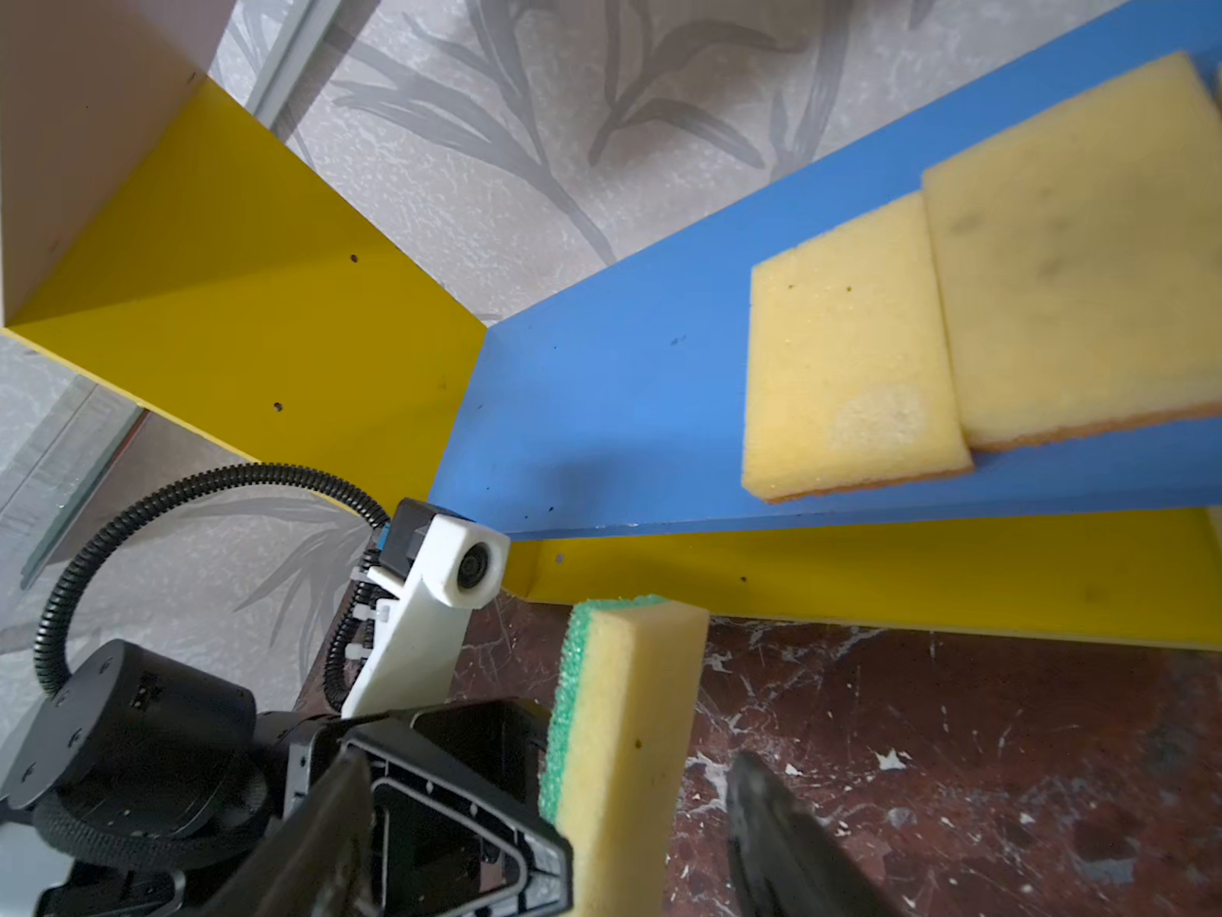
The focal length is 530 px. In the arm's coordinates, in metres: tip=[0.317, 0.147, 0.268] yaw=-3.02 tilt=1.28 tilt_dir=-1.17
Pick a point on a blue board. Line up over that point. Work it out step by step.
Blue board: at (595, 443)
Where the gripper would land: (913, 878)
Offset right in the picture ≈ -0.057 m
Offset up in the picture ≈ 0.192 m
Picture right, in the arm's axes = (cos(yaw), sin(yaw)) = (cos(-3.02), sin(-3.02)) = (-0.993, -0.121)
Picture up, in the arm's axes = (-sin(yaw), cos(yaw)) = (0.121, -0.993)
Move = offset right × picture right + offset up × picture up = -0.057 × (-0.993, -0.121) + 0.192 × (0.121, -0.993) = (0.080, -0.184) m
Target = tip + move = (0.317, 0.147) + (0.080, -0.184) = (0.397, -0.037) m
Length of the move = √(0.080² + (-0.184)²) = 0.201 m
Lined up already (within 0.02 m)? 0.201 ≥ 0.02, so no
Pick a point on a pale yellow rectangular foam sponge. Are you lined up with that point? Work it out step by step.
Pale yellow rectangular foam sponge: at (1125, 278)
Where the gripper would land: (913, 878)
Offset right in the picture ≈ 0.143 m
Offset up in the picture ≈ 0.114 m
Picture right, in the arm's axes = (cos(yaw), sin(yaw)) = (cos(-3.02), sin(-3.02)) = (-0.993, -0.121)
Picture up, in the arm's axes = (-sin(yaw), cos(yaw)) = (0.121, -0.993)
Move = offset right × picture right + offset up × picture up = 0.143 × (-0.993, -0.121) + 0.114 × (0.121, -0.993) = (-0.128, -0.131) m
Target = tip + move = (0.317, 0.147) + (-0.128, -0.131) = (0.189, 0.016) m
Length of the move = √((-0.128)² + (-0.131)²) = 0.183 m
Lined up (within 0.02 m)? 0.183 ≥ 0.02, so no
